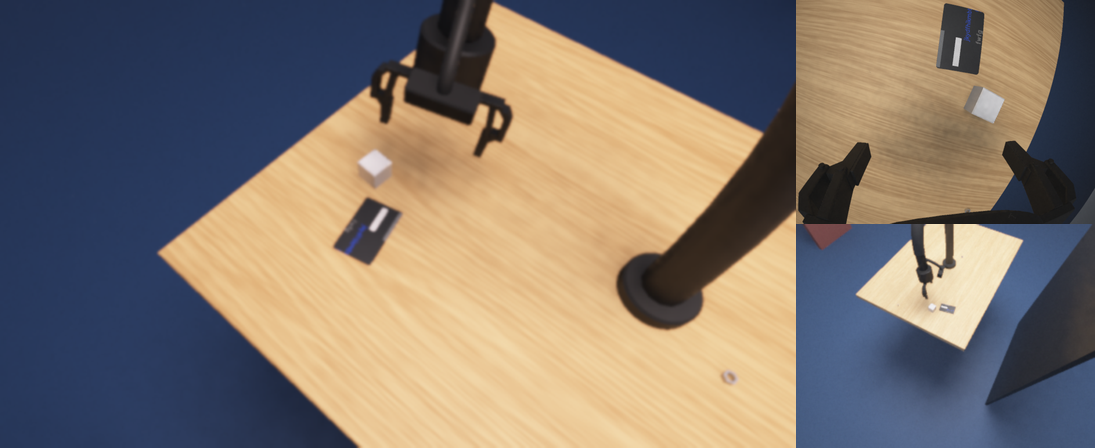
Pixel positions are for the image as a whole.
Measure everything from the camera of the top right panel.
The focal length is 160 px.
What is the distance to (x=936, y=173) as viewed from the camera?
0.692ft

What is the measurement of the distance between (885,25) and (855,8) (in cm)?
4.8

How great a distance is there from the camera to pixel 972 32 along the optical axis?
17.7 centimetres

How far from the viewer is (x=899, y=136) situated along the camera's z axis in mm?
189

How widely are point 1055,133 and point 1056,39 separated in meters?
1.592

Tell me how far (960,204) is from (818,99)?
27.2 cm

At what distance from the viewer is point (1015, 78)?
0.203 meters

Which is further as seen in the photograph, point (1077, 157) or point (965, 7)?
point (1077, 157)

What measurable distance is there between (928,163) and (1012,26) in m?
0.226

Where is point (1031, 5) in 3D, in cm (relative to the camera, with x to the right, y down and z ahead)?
(14.2, -16.6, 18.5)

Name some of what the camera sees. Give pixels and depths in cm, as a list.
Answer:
- card [960,39]: 17.7 cm
- cube [984,103]: 16.7 cm
- nut [967,210]: 23.5 cm

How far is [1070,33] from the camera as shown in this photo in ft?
3.946

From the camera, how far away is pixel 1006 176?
240mm

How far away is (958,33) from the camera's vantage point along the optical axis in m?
0.175

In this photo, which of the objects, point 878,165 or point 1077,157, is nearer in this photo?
point 878,165

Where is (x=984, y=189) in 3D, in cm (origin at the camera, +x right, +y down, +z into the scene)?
(6.7, 12.9, 23.6)

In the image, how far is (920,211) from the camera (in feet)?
0.734

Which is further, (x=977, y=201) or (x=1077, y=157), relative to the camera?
(x=1077, y=157)
